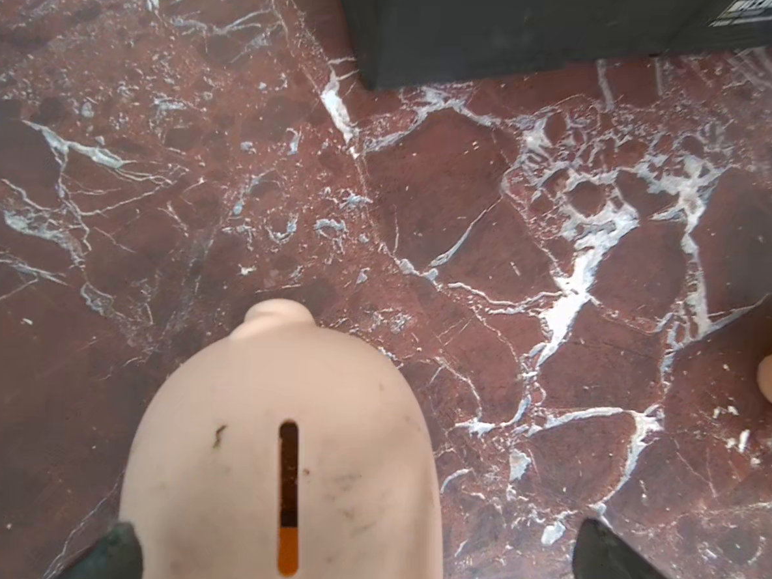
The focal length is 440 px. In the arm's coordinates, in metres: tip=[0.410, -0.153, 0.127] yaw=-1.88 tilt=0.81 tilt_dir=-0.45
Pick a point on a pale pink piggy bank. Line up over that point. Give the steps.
Pale pink piggy bank: pixel (218, 477)
Spot straight below the gripper: (349, 531)
Error right in the image ~ -0.031 m
Error up in the image ~ 0.011 m
Image right, in the arm's axes = (cos(yaw), sin(yaw)) = (cos(-1.88), sin(-1.88)) = (-0.304, -0.953)
Image up, in the arm's axes = (-sin(yaw), cos(yaw)) = (0.953, -0.304)
Move = error right * image right + error up * image up = -0.031 * (-0.304, -0.953) + 0.011 * (0.953, -0.304) = (0.020, 0.026) m
Goal = tip + move = (0.410, -0.153) + (0.020, 0.026) = (0.430, -0.127) m
Distance to move = sqrt(0.020**2 + 0.026**2) = 0.033 m
Lined up to begin with (within 0.02 m)? 0.033 >= 0.02, so no
